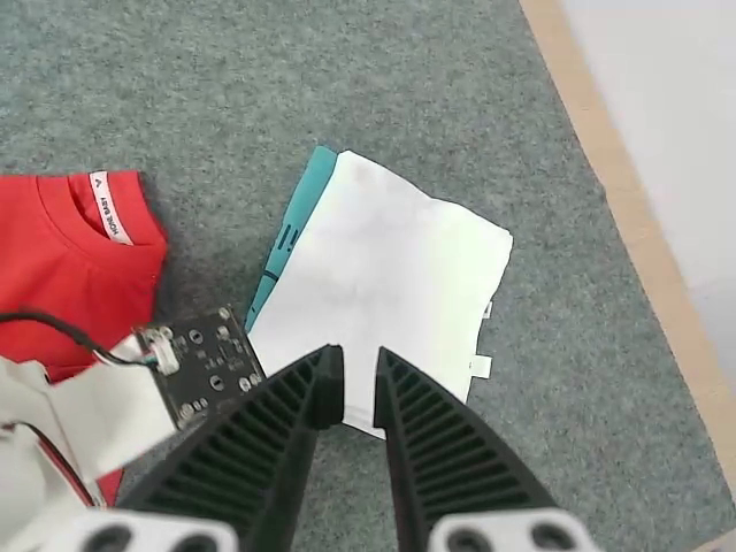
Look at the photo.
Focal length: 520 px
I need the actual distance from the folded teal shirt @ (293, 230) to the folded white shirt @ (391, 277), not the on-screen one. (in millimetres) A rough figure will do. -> 71 mm.
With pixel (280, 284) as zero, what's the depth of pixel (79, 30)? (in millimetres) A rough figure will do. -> 52 mm.
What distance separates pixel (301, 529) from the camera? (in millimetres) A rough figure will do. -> 304 mm.
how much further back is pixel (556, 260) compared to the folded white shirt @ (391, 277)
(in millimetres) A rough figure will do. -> 93 mm.
